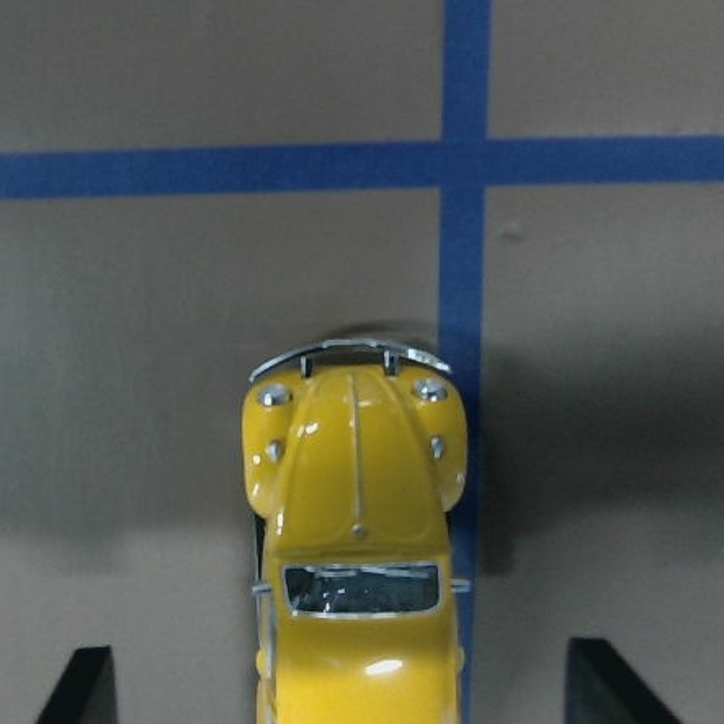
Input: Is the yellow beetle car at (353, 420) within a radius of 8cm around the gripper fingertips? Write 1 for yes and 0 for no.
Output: 1
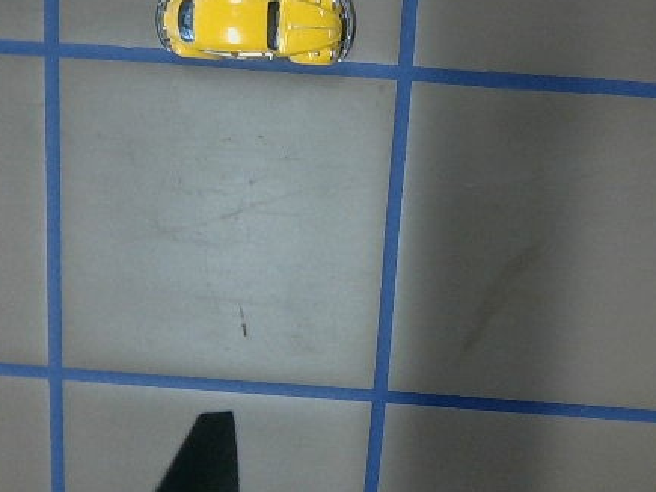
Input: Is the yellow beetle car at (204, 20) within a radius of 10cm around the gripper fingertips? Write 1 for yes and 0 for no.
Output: 0
